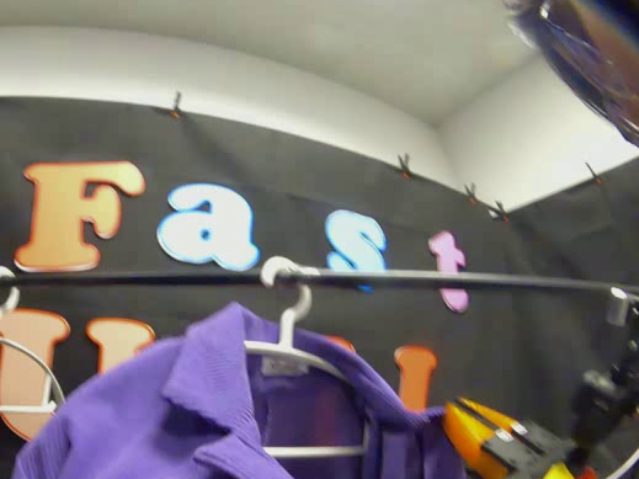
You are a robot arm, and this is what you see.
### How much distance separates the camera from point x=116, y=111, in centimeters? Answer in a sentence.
The distance between the camera and point x=116, y=111 comes out to 87.1 cm.

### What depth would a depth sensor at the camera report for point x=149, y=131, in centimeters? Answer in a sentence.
Point x=149, y=131 is at a depth of 89.1 cm.

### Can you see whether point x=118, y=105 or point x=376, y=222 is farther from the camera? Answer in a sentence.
Of point x=118, y=105 and point x=376, y=222, the one with the larger depth is point x=376, y=222.

